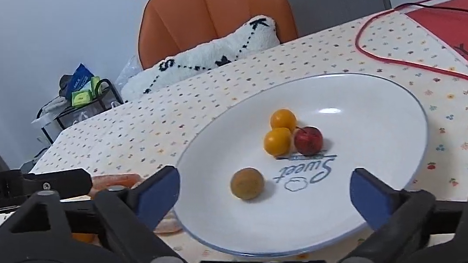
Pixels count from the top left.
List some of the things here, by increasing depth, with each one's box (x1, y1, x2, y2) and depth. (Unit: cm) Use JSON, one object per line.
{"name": "brown round fruit", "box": [230, 167, 264, 200], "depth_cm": 24.3}
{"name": "white plate", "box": [175, 73, 428, 257], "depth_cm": 26.6}
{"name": "red round fruit", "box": [294, 127, 323, 156], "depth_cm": 26.9}
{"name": "small orange fruit", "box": [263, 127, 292, 156], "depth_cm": 27.9}
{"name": "small orange fruit", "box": [270, 109, 297, 133], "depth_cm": 29.5}
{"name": "white fluffy cushion", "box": [120, 16, 280, 101], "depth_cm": 88.8}
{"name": "black metal rack", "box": [37, 79, 124, 144], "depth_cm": 199.8}

